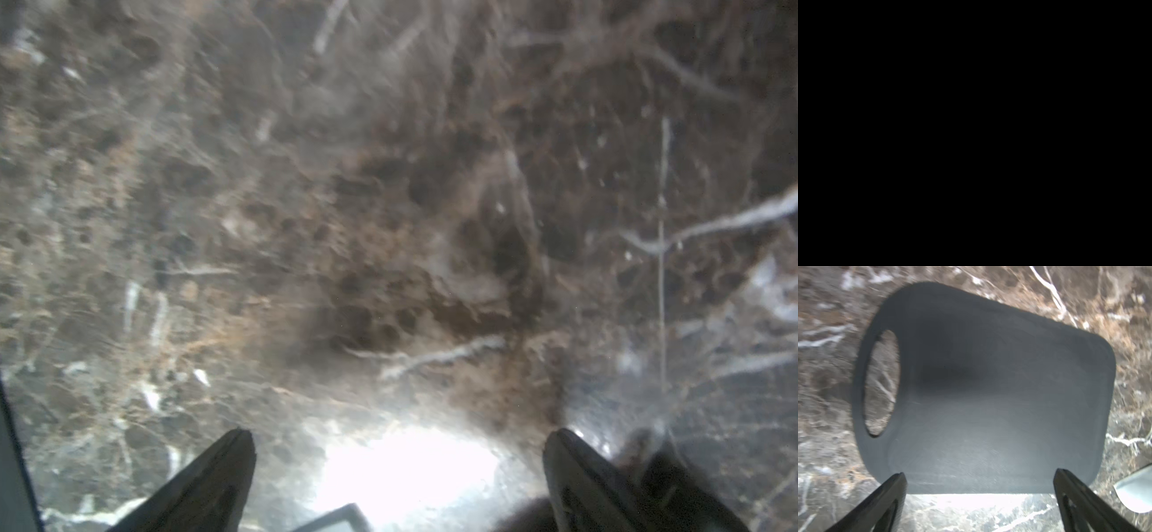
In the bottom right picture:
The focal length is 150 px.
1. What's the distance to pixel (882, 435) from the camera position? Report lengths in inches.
6.0 inches.
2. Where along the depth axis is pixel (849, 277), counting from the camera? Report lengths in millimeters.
138 millimeters.
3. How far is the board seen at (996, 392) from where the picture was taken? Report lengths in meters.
0.175 meters.
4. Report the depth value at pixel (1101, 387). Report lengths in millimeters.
209 millimeters.
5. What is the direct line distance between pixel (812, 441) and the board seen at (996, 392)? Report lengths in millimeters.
186 millimeters.
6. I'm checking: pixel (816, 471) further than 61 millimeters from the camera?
Yes.
